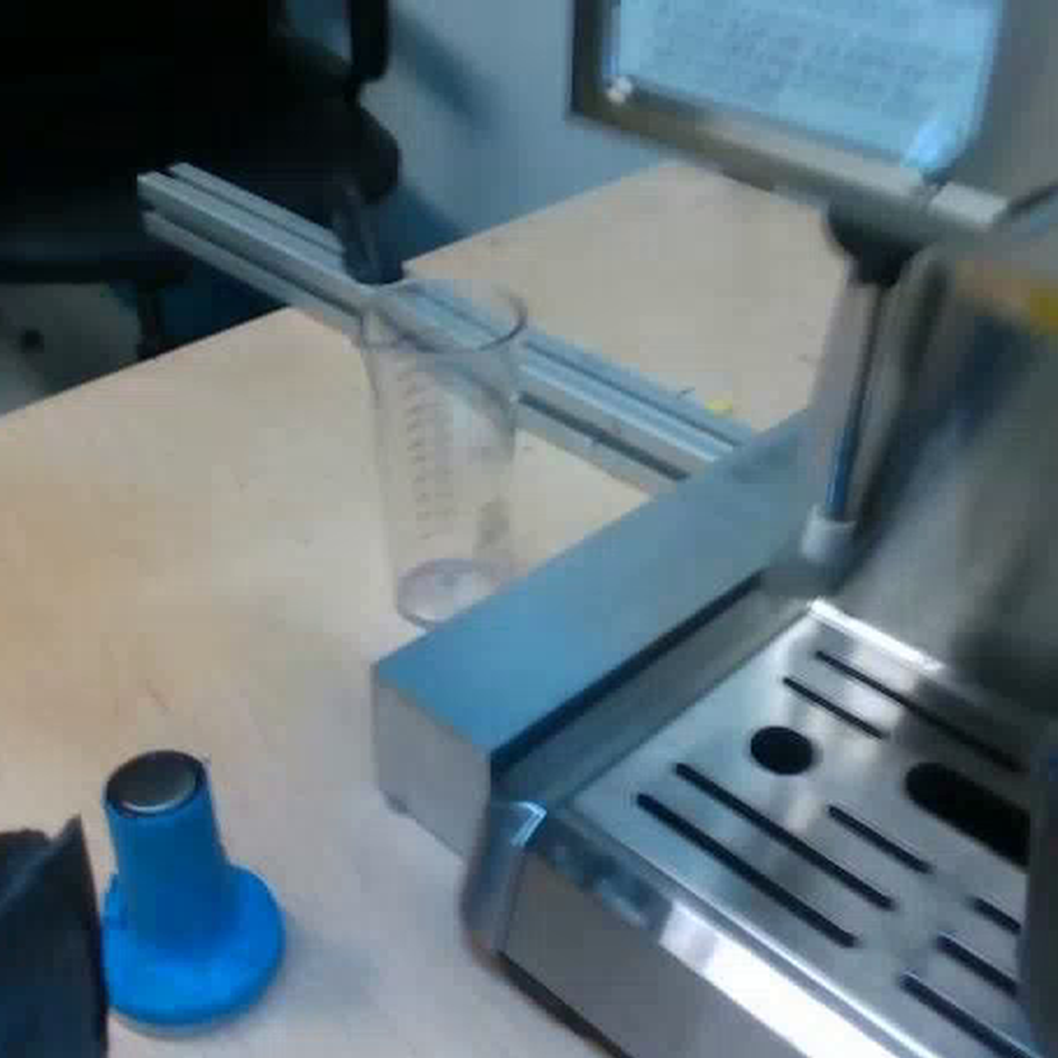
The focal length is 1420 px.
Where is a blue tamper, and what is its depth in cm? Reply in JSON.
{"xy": [191, 924], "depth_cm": 36.3}
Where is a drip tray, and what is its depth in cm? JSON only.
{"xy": [831, 803], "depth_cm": 36.1}
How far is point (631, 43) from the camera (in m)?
0.245
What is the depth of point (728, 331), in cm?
67.4
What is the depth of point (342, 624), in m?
0.502
